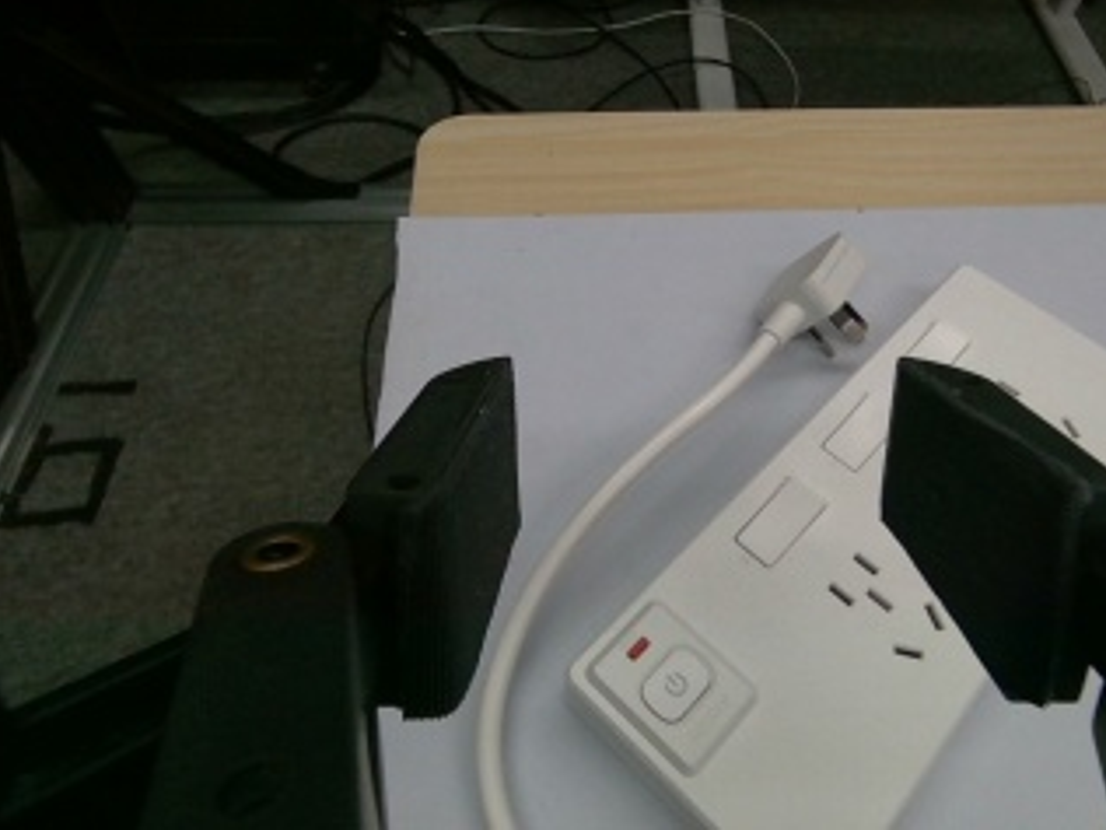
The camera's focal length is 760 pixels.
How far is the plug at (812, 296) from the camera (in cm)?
27.1
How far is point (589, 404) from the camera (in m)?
0.28
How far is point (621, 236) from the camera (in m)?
0.32
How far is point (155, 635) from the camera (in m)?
0.84
